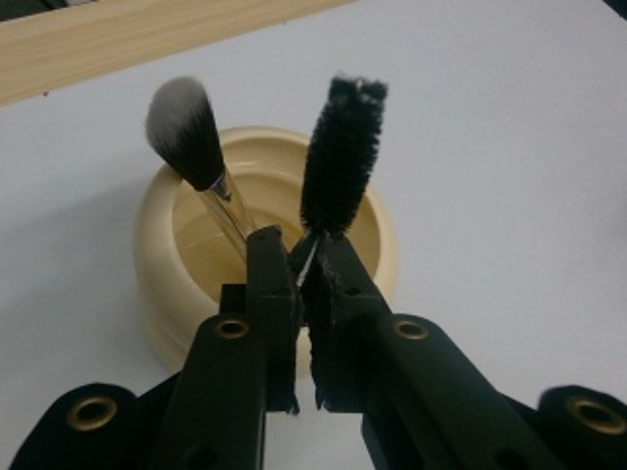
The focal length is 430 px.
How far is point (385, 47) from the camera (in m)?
0.366
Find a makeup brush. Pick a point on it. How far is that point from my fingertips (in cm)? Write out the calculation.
Where the fingertips would meet: pixel (292, 263), depth ≈ 11.4 cm
Makeup brush: pixel (341, 157), depth ≈ 8.6 cm
Forward = object depth − fingertip depth = 8.6 − 11.4 = -2.8 cm
Right of the fingertips ≈ 0.8 cm
Down from the fingertips ≈ -2.3 cm
Total distance = √(forward² + right² + down²) = √((-2.8)² + 0.8² + (-2.3)²) = 3.7 cm
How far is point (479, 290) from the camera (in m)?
0.281
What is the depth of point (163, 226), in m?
0.147
